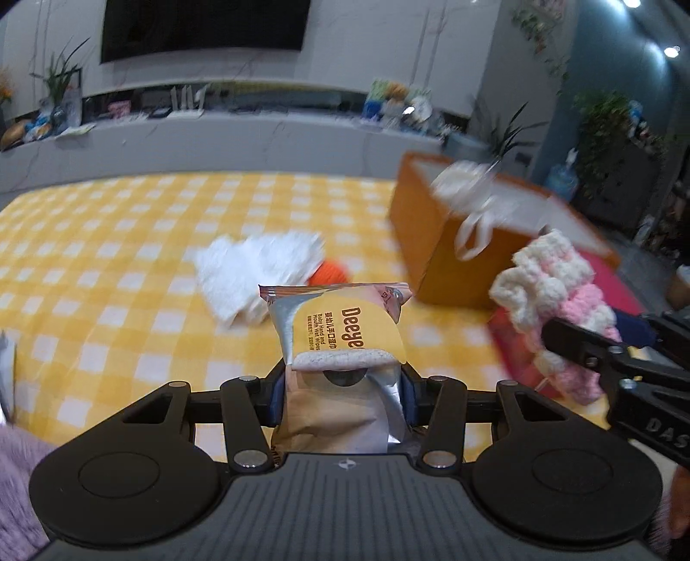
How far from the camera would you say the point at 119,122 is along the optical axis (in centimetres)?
129.6

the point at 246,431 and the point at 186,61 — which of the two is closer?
the point at 246,431

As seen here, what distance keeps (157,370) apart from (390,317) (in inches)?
8.13

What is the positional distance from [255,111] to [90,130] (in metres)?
0.997

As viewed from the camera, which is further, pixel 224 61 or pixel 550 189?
pixel 550 189

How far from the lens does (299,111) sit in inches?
66.78

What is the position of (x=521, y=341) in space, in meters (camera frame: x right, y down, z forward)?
(0.180, 0.055, 0.295)

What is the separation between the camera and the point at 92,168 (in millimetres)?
1351

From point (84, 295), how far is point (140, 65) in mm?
1877

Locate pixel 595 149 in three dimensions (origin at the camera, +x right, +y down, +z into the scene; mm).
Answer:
(2090, -1160, 1910)

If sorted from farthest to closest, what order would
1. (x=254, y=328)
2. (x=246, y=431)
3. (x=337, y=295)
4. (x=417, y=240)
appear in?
(x=417, y=240), (x=254, y=328), (x=337, y=295), (x=246, y=431)

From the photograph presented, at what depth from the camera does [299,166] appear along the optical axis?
66.47 inches

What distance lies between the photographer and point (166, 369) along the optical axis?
0.235 m

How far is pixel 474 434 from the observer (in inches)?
9.36

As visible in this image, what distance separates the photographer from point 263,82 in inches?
61.01

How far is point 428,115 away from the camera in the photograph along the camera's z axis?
177.2 cm

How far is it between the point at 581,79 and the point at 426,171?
2.635m

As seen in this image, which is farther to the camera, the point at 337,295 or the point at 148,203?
the point at 148,203

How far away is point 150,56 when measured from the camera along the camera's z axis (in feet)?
4.037

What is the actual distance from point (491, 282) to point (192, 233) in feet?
1.243

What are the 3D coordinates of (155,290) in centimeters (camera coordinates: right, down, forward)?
(-20.4, 0.2, 30.1)

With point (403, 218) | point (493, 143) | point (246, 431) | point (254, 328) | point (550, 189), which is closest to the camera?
point (246, 431)

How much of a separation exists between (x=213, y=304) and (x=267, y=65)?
5.834 ft
